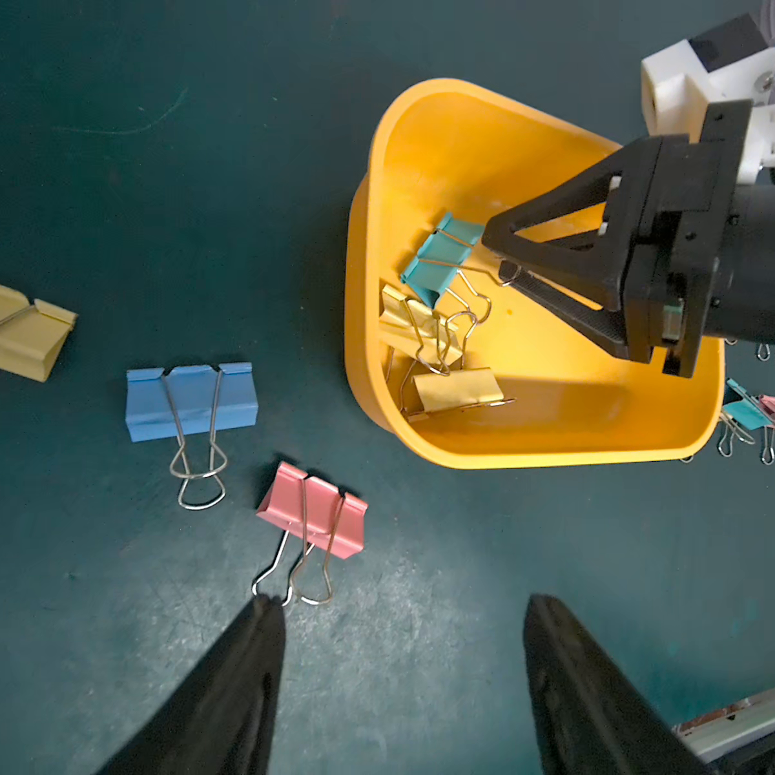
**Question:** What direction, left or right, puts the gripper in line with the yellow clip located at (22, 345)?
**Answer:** The answer is left.

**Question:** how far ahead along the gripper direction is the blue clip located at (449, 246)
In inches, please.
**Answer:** The blue clip located at (449, 246): 7.7 inches.

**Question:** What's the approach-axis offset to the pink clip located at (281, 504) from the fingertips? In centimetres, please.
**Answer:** The pink clip located at (281, 504): 9.2 centimetres.

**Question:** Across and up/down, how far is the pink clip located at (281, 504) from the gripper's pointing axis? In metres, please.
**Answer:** It's 0.058 metres left and 0.053 metres down.

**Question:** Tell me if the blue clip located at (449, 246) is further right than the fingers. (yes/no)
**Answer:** yes

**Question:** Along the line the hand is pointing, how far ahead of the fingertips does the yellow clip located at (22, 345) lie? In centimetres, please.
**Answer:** 8.5 centimetres or so.

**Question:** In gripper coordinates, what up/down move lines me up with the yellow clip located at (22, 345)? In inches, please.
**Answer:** Go 1.0 inches up.

